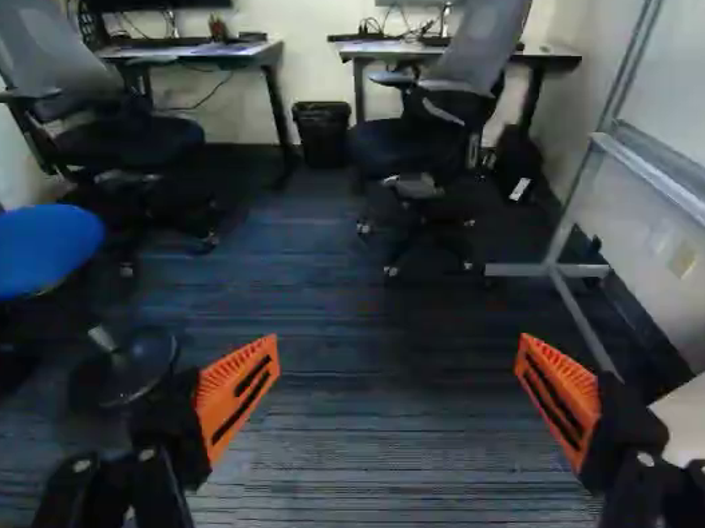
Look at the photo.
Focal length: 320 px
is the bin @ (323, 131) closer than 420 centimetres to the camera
yes

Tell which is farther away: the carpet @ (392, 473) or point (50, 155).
Point (50, 155) is more distant.

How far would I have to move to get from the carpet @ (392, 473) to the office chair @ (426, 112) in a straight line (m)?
1.396 metres

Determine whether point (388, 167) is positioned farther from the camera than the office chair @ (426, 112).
no

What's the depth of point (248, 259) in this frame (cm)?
About 159.9 centimetres from the camera.

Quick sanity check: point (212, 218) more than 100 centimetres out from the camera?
yes

